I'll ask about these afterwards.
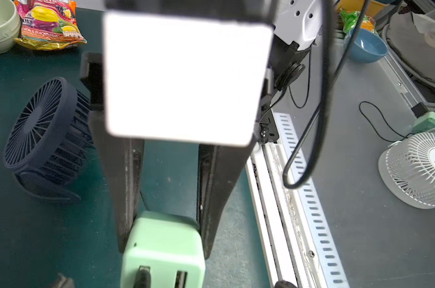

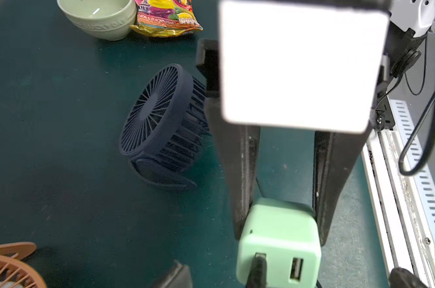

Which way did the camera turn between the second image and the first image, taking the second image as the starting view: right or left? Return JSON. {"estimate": "right"}
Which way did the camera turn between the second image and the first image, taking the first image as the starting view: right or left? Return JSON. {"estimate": "left"}
